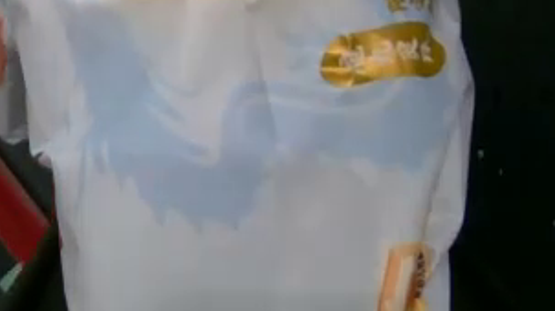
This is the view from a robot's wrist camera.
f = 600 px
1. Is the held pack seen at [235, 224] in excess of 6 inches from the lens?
No
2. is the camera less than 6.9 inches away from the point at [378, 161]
Yes
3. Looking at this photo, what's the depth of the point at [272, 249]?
About 3.1 inches
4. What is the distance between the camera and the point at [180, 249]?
About 3.1 inches
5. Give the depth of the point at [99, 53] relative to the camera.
About 3.0 inches
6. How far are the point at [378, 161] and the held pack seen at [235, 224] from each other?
About 0.8 inches
